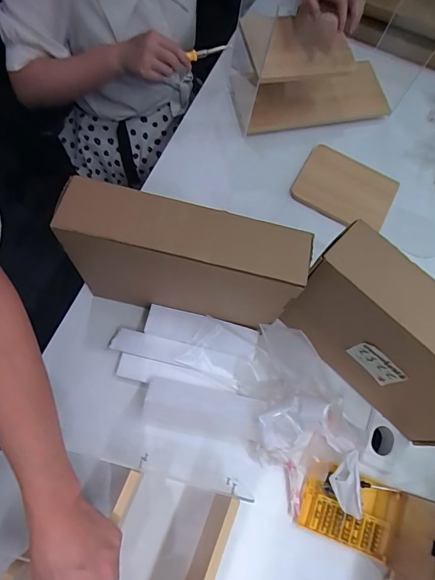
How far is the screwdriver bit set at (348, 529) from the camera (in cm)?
63.8
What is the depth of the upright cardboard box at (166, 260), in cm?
60.5
